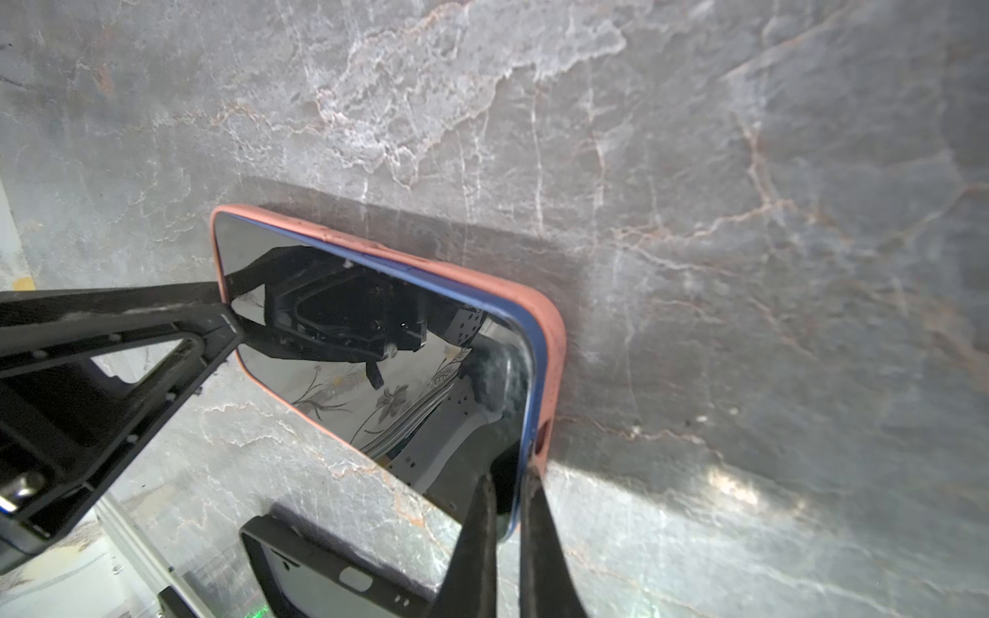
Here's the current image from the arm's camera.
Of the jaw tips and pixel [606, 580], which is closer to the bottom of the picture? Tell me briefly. Pixel [606, 580] is nearer the bottom of the picture than the jaw tips.
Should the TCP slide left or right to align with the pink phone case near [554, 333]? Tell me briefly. The pink phone case near [554, 333]? right.
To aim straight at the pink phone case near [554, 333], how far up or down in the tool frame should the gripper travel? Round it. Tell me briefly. Target offset 4 cm up.
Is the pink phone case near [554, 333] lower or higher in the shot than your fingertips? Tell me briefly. The pink phone case near [554, 333] is higher in the shot.
